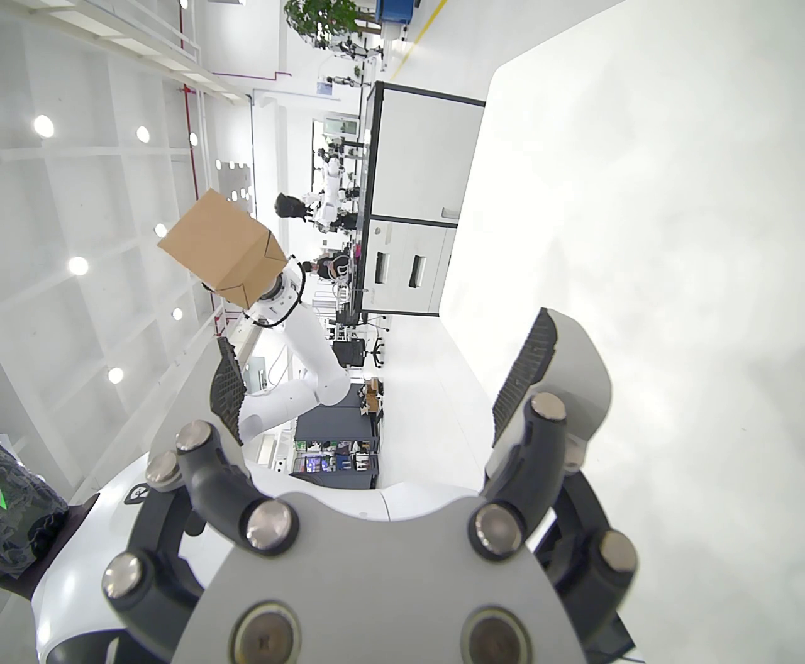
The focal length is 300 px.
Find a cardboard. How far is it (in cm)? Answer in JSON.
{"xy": [216, 241], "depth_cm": 28.9}
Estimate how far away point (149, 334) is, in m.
5.528
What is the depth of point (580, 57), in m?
0.386
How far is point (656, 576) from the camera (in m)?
0.244
